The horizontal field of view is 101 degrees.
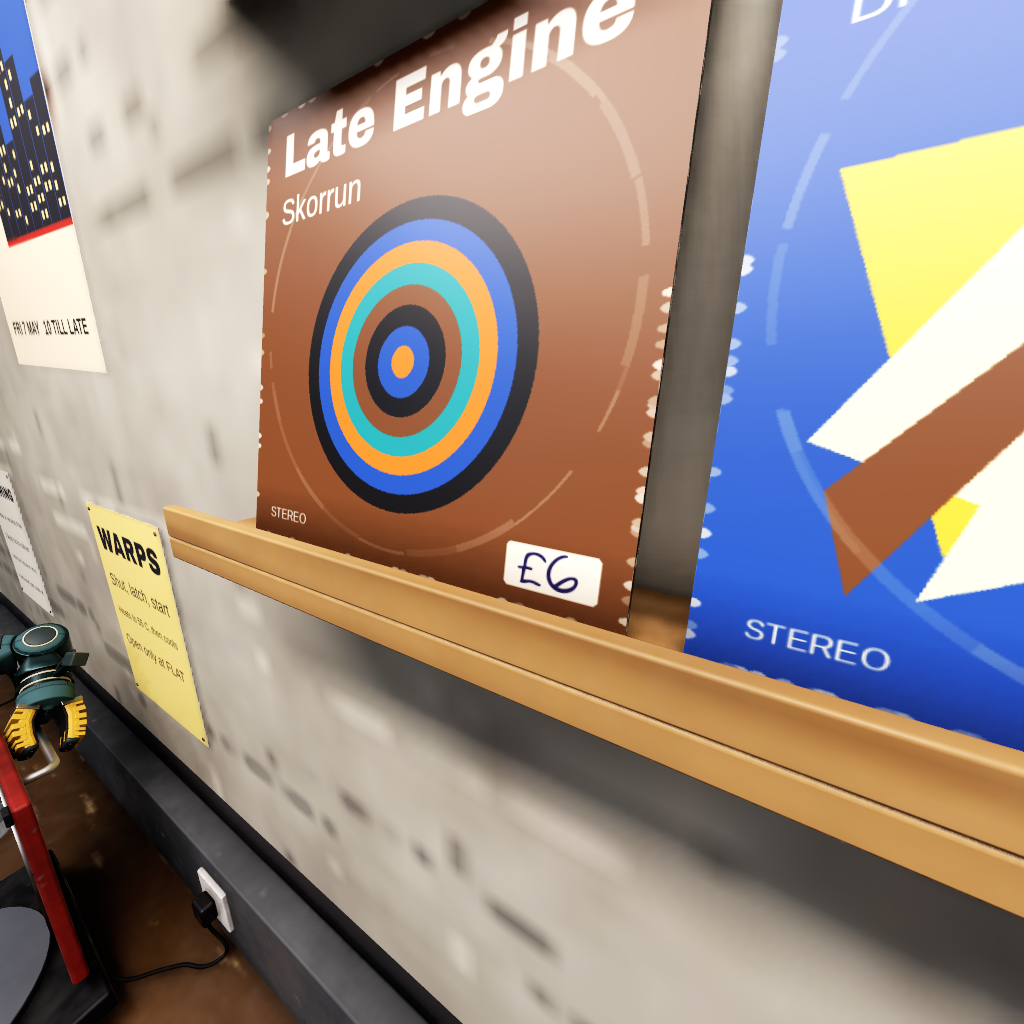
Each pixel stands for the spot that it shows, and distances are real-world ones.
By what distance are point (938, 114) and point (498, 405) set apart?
18.7 cm

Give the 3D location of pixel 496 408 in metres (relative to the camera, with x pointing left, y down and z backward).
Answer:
(0.008, -0.056, -0.228)

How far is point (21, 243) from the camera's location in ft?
2.111

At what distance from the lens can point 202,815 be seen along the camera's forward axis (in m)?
0.784

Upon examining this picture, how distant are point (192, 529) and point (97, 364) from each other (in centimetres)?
51.1

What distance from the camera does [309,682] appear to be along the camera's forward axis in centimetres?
49.4

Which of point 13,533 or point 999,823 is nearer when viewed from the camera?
point 999,823

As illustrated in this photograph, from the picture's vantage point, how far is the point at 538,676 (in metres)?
0.172

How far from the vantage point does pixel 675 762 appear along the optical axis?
0.147m

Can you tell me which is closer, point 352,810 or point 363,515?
point 363,515

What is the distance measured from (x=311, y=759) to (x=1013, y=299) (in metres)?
0.696

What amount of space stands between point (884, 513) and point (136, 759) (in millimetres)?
1319

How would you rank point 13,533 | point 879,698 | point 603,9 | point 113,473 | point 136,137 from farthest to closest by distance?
point 13,533, point 113,473, point 136,137, point 603,9, point 879,698

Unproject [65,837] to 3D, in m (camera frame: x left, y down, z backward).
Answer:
(0.991, 0.723, -0.929)

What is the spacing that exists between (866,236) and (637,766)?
0.305m

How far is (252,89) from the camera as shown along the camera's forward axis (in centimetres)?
32.4

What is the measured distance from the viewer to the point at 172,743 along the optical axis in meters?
0.845

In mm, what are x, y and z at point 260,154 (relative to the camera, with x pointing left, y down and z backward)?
(202, -287, -336)

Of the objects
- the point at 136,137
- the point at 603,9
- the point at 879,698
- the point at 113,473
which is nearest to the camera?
the point at 879,698

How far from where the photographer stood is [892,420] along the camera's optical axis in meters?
0.146

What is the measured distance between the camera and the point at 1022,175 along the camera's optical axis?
129 mm

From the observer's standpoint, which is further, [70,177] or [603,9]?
[70,177]
